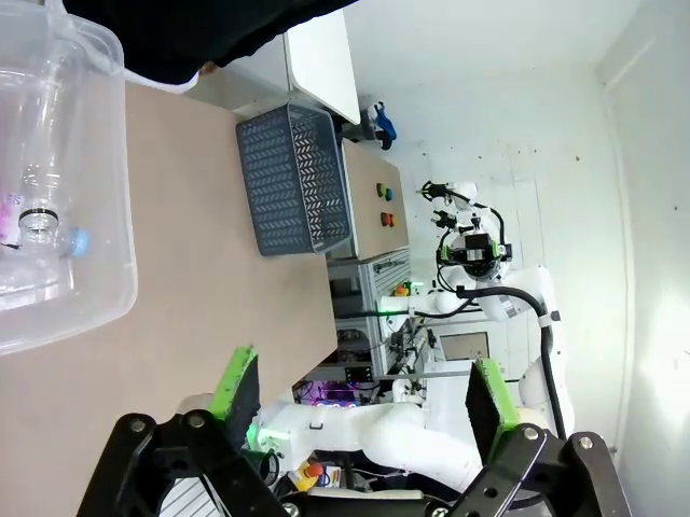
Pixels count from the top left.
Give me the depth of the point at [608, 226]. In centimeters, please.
271.9 cm

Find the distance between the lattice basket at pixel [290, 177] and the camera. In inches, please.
28.1 in

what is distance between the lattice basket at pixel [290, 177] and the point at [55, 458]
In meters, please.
0.599 m

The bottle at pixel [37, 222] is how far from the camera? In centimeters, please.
35.1 cm

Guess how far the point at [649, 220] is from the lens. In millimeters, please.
2320 mm

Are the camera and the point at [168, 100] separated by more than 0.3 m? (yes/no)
Yes

